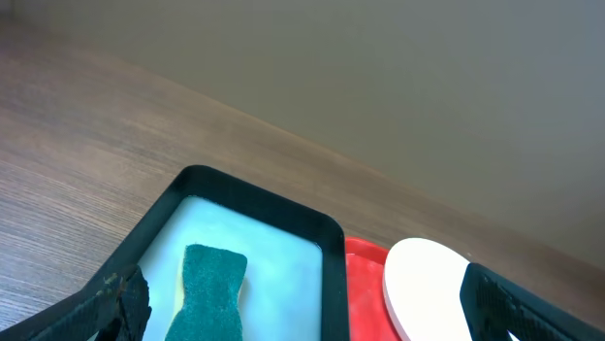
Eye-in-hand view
> Tell me the distance from the viewpoint to the spot at pixel (x=159, y=233). Round it.
Roughly 30 cm.
> Tell me the distance from the viewpoint to the spot at pixel (x=266, y=20). Round it.
Roughly 53 cm.
> Tell me the distance from the viewpoint to the spot at pixel (x=495, y=278). Round it.
Roughly 8 cm.
> Tell me the distance from the viewpoint to the spot at pixel (x=208, y=254). Round it.
Roughly 27 cm.
> Tell me the distance from the viewpoint to the spot at pixel (x=429, y=154). Round it.
Roughly 62 cm.
